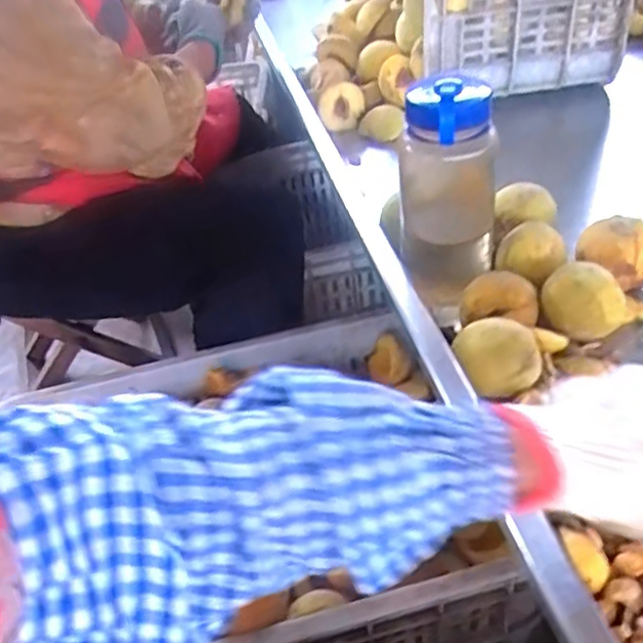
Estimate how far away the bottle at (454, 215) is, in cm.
56.6
